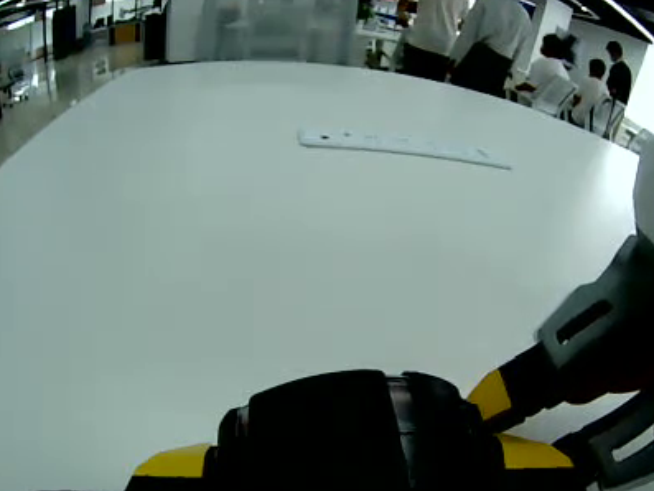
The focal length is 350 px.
<question>Is the camera more than 0.08 metres away from the spot at (422, 336)? Yes or no?</question>
<answer>Yes.</answer>
<question>Is the spot at (229, 58) less than 0.57 metres out from the lens? Yes or no?</question>
<answer>No.</answer>
<question>Determine whether the spot at (514, 193) is located at a distance greater than 0.9 metres from the camera. Yes or no?</question>
<answer>No.</answer>
<question>The spot at (348, 20) vs the spot at (107, 455), which is nearer the lens?</question>
<answer>spot at (107, 455)</answer>
<question>need distance the spot at (443, 30) to the spot at (422, 336)
(Unit: m) A rough figure will do. Digits only.</question>
<answer>2.70</answer>
<question>does the camera sit more than 0.2 metres from the spot at (86, 228)
Yes or no?</question>
<answer>Yes.</answer>
